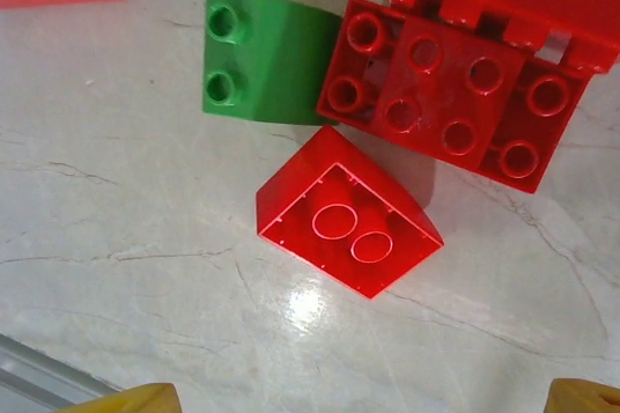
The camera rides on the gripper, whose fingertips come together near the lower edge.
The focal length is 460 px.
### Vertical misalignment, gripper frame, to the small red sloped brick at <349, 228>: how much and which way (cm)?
Up 1.6cm.

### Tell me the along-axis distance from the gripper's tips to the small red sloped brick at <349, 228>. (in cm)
5.1cm.

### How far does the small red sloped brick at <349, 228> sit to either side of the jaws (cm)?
Left 0.3cm.

